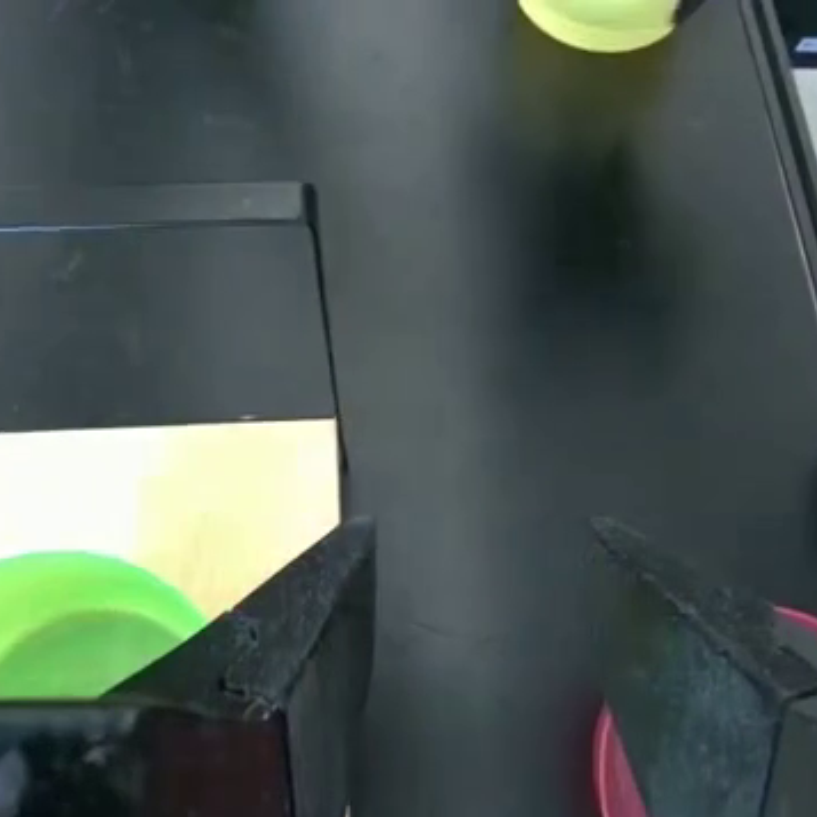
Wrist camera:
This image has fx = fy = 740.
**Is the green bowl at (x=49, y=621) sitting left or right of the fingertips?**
Left, judging by the image.

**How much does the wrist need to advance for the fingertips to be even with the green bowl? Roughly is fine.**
Estimated 11 cm.

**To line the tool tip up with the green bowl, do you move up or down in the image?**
Should be down.

